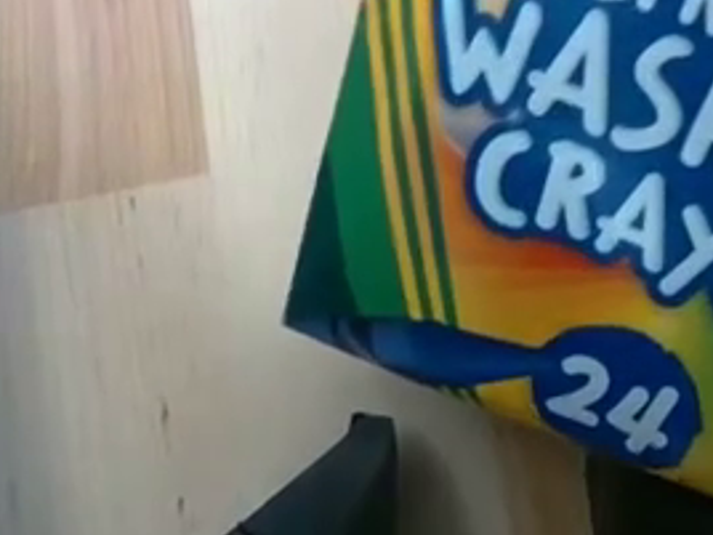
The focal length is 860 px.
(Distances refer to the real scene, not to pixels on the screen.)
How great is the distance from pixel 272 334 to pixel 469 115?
2.33 inches

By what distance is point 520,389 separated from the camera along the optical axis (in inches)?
2.97

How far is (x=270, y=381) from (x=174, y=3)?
0.260 ft

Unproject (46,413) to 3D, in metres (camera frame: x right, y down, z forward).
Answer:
(-0.042, 0.020, 0.119)

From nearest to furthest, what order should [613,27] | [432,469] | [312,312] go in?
[613,27] → [312,312] → [432,469]

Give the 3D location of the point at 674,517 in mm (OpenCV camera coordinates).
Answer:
(29, 23, 76)

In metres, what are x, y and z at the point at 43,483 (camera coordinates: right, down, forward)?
(-0.041, 0.028, 0.113)

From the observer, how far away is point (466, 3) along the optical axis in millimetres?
68

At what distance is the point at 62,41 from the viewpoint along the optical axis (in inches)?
6.23

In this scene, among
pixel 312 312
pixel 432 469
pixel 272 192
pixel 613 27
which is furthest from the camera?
pixel 272 192

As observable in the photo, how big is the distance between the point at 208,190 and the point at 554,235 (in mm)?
77

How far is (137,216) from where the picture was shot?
135 mm

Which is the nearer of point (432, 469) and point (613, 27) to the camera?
point (613, 27)

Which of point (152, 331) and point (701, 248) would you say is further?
point (152, 331)

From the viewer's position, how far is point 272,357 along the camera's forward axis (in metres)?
0.12

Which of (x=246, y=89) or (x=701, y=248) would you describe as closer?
(x=701, y=248)

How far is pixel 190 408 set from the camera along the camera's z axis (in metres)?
0.12

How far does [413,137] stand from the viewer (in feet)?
0.24

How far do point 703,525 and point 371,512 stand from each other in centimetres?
3.0

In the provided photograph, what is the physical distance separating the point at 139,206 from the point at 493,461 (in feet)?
0.22

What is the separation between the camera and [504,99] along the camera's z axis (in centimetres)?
6.9

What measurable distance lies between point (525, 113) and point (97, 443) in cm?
7.6

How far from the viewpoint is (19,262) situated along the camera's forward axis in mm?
133
